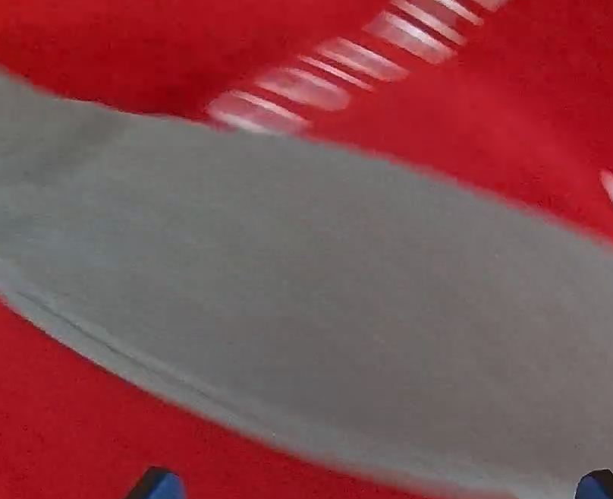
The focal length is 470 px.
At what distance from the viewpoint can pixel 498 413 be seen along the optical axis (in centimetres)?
15.3

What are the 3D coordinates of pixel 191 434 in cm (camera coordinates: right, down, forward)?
(-4.2, 6.2, 15.1)

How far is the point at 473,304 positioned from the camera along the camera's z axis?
0.179 meters

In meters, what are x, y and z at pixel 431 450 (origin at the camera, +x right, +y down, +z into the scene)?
(0.041, 0.067, 0.142)

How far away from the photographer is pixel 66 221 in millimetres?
185

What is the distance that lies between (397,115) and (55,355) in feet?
0.627

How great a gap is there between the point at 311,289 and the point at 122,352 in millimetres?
75

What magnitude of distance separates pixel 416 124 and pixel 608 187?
0.354 ft

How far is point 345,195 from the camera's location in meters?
0.204

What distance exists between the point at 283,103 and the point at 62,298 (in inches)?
5.35

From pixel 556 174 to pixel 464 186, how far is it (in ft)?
0.177

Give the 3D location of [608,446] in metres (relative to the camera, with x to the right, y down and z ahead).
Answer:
(0.125, 0.078, 0.152)

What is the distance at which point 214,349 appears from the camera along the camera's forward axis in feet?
0.536

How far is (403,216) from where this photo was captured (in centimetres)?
20.2

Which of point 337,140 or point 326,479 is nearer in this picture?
point 326,479

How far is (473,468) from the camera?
0.461 feet

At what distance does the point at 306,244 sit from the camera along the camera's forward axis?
18.9cm

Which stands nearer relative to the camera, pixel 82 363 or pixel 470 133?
pixel 82 363

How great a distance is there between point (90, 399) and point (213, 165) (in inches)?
4.27

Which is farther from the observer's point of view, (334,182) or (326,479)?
(334,182)

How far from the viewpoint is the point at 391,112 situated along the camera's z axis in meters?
0.229
